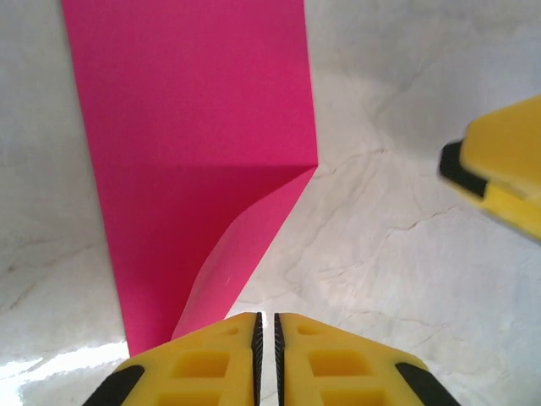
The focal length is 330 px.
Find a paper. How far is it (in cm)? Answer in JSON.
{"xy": [194, 88], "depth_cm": 12.9}
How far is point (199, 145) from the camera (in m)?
0.13
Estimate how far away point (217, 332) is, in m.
0.08
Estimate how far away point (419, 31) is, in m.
0.19
